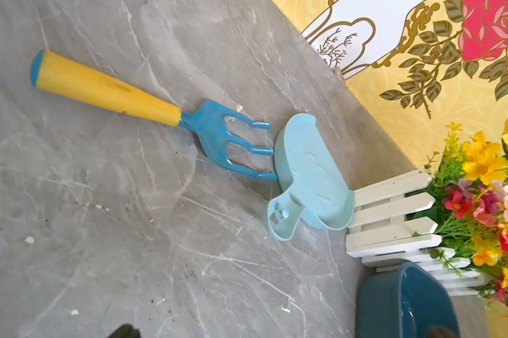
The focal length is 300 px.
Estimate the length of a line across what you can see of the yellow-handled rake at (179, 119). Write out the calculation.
True size ≈ 21.8 cm
Edge pixels: (33, 62), (271, 155)
Size in pixels = √((271 − 33)² + (155 − 62)²) = 256 px
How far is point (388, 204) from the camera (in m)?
0.382
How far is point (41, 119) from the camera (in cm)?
20.4
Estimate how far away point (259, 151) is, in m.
0.334
